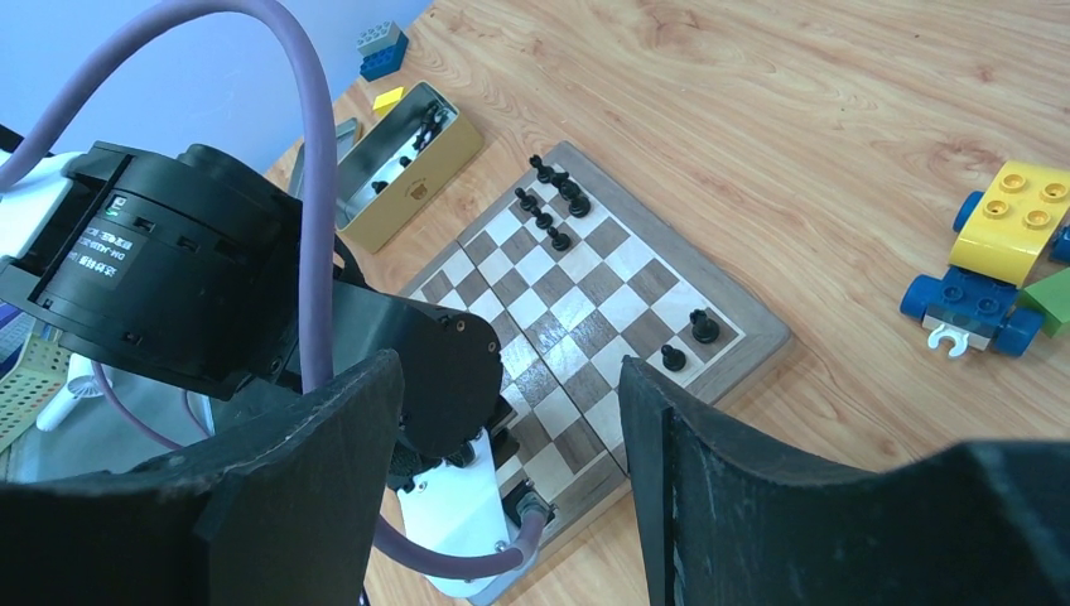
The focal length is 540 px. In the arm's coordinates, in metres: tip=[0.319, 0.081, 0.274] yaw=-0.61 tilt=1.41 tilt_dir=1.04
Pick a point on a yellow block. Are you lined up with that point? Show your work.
Yellow block: pixel (1012, 224)
Spot straight below the gripper: (697, 504)
Error right in the picture ≈ 0.185 m
Error up in the picture ≈ 0.102 m
Picture right, in the arm's axes = (cos(yaw), sin(yaw)) = (cos(-0.61), sin(-0.61)) = (0.820, -0.573)
Picture up, in the arm's axes = (-sin(yaw), cos(yaw)) = (0.573, 0.820)
Move = error right · picture right + error up · picture up = 0.185 · (0.820, -0.573) + 0.102 · (0.573, 0.820) = (0.210, -0.022) m
New position = tip + move = (0.319, 0.081) + (0.210, -0.022) = (0.529, 0.059) m
Length of the move = √(0.210² + (-0.022)²) = 0.211 m
Lined up (within 0.02 m)? 0.211 ≥ 0.02, so no
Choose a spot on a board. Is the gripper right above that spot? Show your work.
Board: pixel (584, 306)
Spot straight below the gripper: (697, 504)
Error right in the picture ≈ -0.061 m
Error up in the picture ≈ 0.150 m
Picture right, in the arm's axes = (cos(yaw), sin(yaw)) = (cos(-0.61), sin(-0.61)) = (0.820, -0.573)
Picture up, in the arm's axes = (-sin(yaw), cos(yaw)) = (0.573, 0.820)
Move = error right · picture right + error up · picture up = -0.061 · (0.820, -0.573) + 0.150 · (0.573, 0.820) = (0.036, 0.158) m
New position = tip + move = (0.319, 0.081) + (0.036, 0.158) = (0.355, 0.239) m
Length of the move = √(0.036² + 0.158²) = 0.162 m
Lined up (within 0.02 m)? 0.162 ≥ 0.02, so no
